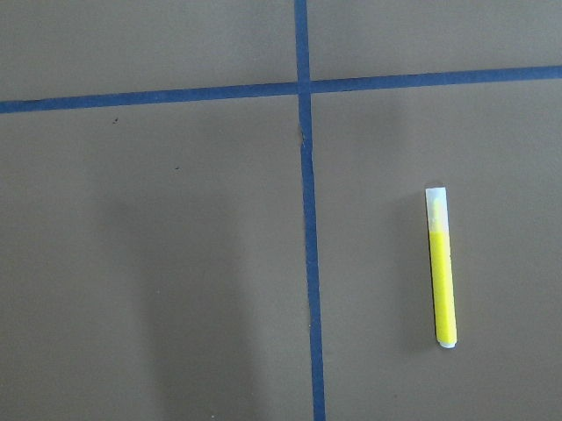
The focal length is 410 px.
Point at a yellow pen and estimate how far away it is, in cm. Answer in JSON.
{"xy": [435, 196], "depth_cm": 33.2}
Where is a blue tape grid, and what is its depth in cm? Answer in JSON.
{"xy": [305, 87], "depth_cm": 33.4}
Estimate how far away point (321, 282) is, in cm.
34.5
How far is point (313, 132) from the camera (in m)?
0.337
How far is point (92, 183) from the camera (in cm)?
34.5
